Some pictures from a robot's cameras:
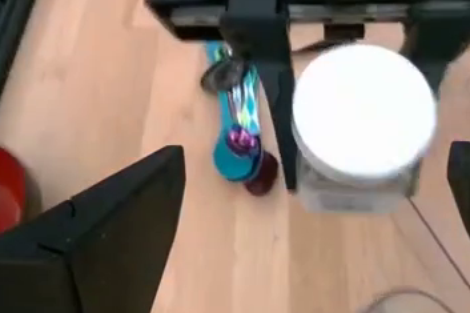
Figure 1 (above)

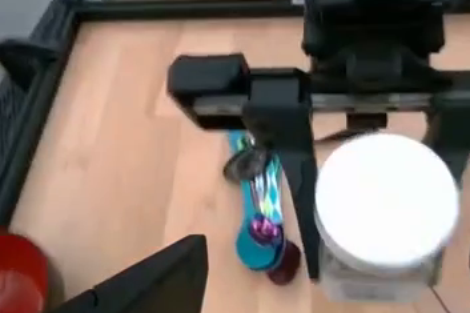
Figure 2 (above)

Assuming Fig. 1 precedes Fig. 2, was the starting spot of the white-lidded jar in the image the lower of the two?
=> no
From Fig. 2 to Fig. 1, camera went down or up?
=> down
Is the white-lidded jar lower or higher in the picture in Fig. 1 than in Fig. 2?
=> higher
